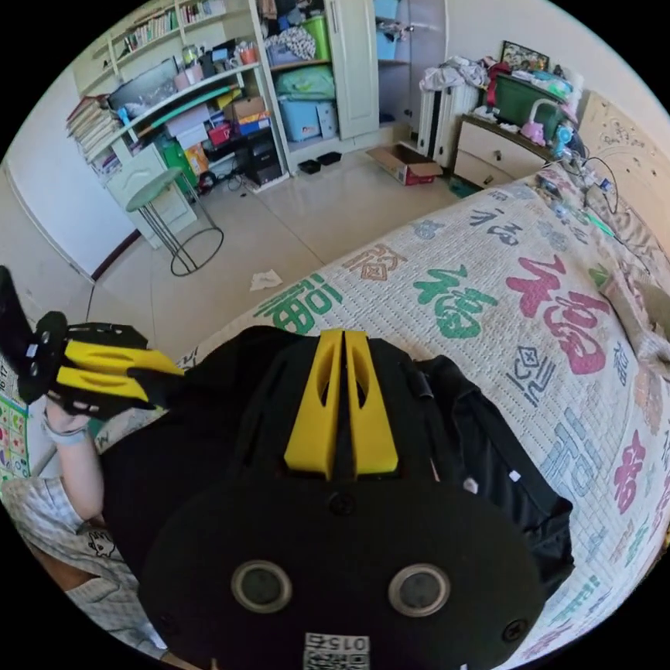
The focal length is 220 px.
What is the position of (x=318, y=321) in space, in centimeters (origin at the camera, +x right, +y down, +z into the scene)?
(-2.3, -1.9, 30.4)

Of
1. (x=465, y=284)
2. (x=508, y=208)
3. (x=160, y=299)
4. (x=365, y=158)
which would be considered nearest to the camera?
(x=465, y=284)

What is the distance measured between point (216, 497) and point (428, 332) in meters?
0.287

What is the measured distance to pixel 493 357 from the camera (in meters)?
0.245

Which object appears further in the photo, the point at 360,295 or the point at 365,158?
the point at 365,158

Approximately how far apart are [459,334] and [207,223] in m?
1.894

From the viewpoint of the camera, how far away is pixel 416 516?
0.131 ft

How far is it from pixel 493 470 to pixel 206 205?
2.376m

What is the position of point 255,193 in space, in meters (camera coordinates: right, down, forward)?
(-0.669, -1.170, 1.531)

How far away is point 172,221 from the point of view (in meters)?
1.381

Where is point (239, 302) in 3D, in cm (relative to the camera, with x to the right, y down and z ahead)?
(-49.3, -16.8, 105.8)

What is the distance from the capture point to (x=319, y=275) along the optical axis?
14.20 inches

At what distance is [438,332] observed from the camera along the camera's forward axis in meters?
0.277

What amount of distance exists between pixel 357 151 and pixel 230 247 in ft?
5.232

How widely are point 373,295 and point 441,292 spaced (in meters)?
0.106

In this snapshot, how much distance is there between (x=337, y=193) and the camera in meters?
1.385

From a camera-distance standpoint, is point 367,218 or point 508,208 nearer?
point 508,208

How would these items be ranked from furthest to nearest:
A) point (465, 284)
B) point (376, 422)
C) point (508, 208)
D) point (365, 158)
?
point (365, 158), point (508, 208), point (465, 284), point (376, 422)

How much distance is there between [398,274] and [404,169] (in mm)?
1438

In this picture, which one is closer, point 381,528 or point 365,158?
point 381,528

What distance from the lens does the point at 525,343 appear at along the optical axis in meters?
0.243

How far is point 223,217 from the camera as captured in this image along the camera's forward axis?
1.447 metres

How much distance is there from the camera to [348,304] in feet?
1.030
